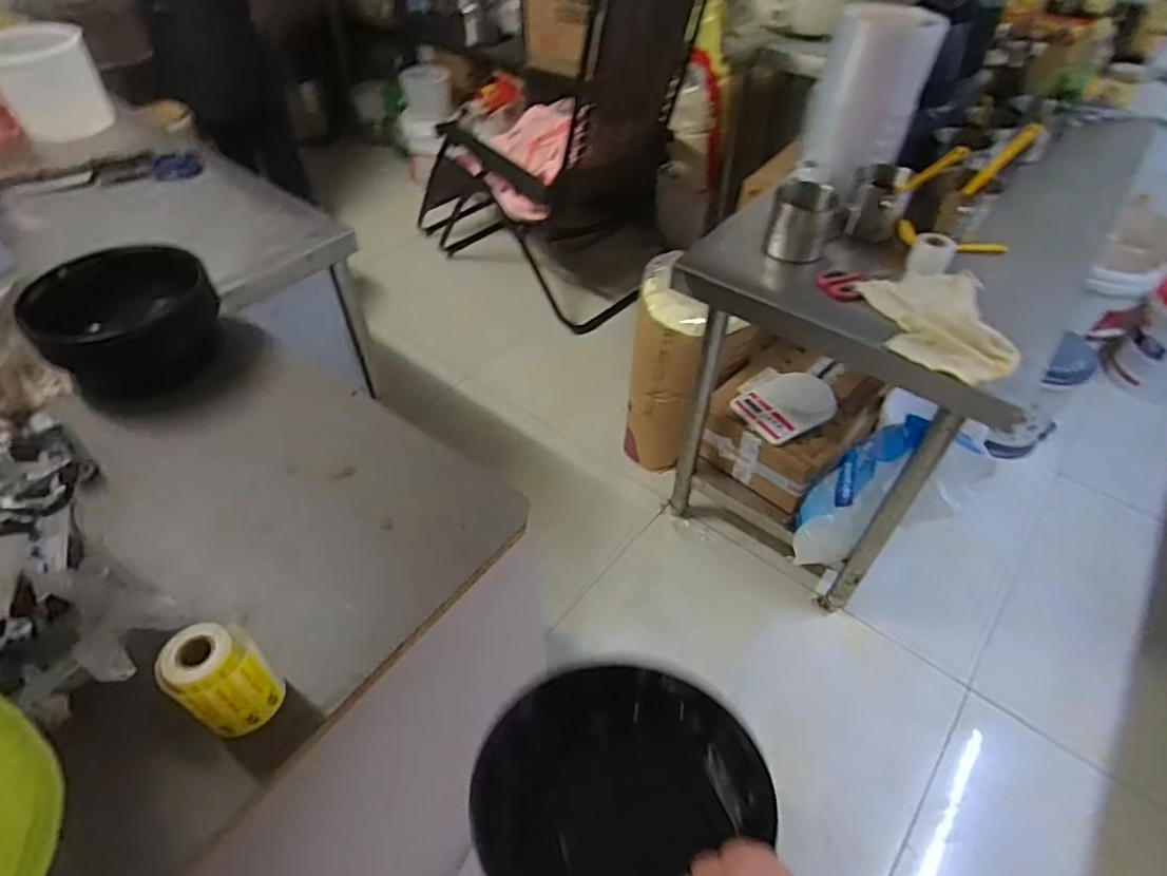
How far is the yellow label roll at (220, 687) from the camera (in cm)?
56.9
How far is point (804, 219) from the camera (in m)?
1.123
